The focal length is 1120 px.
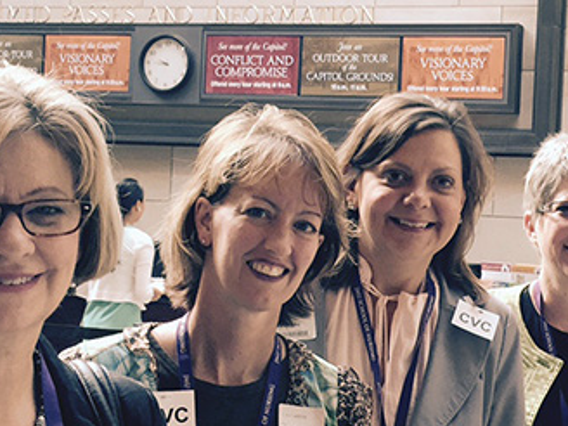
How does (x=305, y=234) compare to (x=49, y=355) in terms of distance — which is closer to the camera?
(x=49, y=355)

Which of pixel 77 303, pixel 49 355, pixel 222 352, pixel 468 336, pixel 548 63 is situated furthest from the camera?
pixel 548 63

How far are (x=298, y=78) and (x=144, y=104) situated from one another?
1536 mm

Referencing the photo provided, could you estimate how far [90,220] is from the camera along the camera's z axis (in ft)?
5.95

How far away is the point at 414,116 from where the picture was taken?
2.79 metres

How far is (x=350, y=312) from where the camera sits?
2775mm

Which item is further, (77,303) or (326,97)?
(326,97)

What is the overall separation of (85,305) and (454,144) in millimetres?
5192

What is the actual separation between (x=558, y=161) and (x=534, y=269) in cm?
449

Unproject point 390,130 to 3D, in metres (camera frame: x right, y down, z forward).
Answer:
(0.26, -0.20, 2.79)

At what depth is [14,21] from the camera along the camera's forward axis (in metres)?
11.2

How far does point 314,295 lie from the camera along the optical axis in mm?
2746

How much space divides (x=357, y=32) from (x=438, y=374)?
782cm

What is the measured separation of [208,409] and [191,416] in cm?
8

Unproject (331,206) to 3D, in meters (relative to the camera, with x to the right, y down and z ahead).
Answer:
(0.10, -0.01, 2.31)

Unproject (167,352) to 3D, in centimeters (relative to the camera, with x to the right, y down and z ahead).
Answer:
(-23, 28, 223)

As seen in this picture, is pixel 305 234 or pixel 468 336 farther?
pixel 468 336

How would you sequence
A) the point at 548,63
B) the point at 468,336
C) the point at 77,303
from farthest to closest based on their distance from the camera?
the point at 548,63, the point at 77,303, the point at 468,336

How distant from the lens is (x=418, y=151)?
2.79m

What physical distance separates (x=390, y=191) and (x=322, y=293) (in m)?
0.30

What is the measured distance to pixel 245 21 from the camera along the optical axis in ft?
35.4

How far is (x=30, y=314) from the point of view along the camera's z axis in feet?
5.37

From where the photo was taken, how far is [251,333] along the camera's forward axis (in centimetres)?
223
